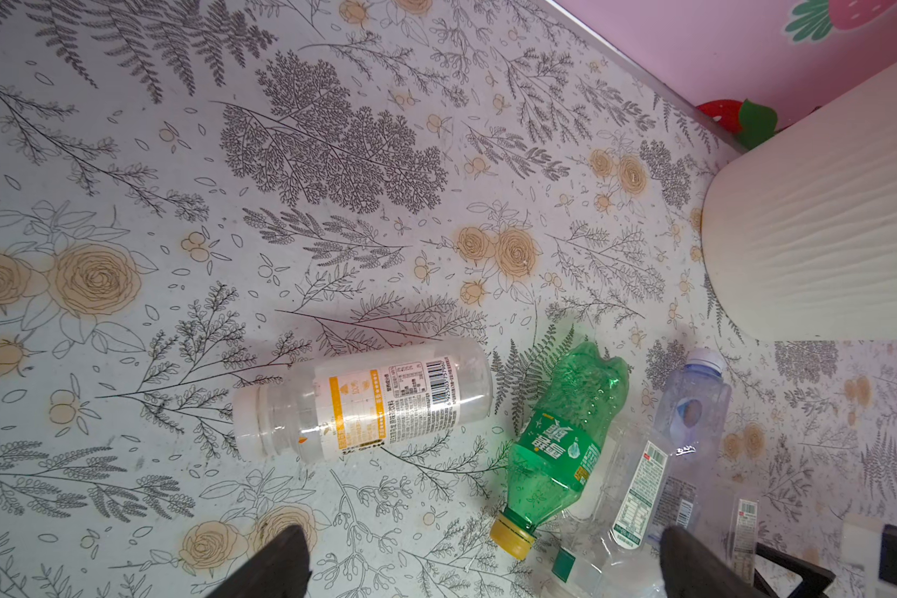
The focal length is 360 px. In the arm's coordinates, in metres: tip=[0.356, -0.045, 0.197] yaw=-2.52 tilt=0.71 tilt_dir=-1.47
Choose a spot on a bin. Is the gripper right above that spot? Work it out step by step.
Bin: at (881, 234)
Where the gripper would land: (382, 447)
Error right in the picture ≈ 0.356 m
Error up in the picture ≈ 0.151 m
Picture right, in the arm's axes = (cos(yaw), sin(yaw)) = (cos(-2.52), sin(-2.52)) = (-0.813, -0.582)
Picture up, in the arm's axes = (-sin(yaw), cos(yaw)) = (0.582, -0.813)
Move = error right * picture right + error up * picture up = 0.356 * (-0.813, -0.582) + 0.151 * (0.582, -0.813) = (-0.202, -0.330) m
Goal = tip + move = (0.356, -0.045) + (-0.202, -0.330) = (0.154, -0.375) m
Distance to move = sqrt((-0.202)^2 + (-0.330)^2) = 0.387 m
Lined up (within 0.02 m)? 0.387 >= 0.02, so no
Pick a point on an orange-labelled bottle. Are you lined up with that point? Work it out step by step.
Orange-labelled bottle: at (365, 399)
Where the gripper would land: (382, 447)
Error right in the picture ≈ -0.019 m
Error up in the picture ≈ 0.034 m
Picture right, in the arm's axes = (cos(yaw), sin(yaw)) = (cos(-2.52), sin(-2.52)) = (-0.813, -0.582)
Picture up, in the arm's axes = (-sin(yaw), cos(yaw)) = (0.582, -0.813)
Move = error right * picture right + error up * picture up = -0.019 * (-0.813, -0.582) + 0.034 * (0.582, -0.813) = (0.035, -0.017) m
Goal = tip + move = (0.356, -0.045) + (0.035, -0.017) = (0.391, -0.062) m
Distance to move = sqrt(0.035^2 + (-0.017)^2) = 0.039 m
Lined up (within 0.02 m)? 0.039 >= 0.02, so no
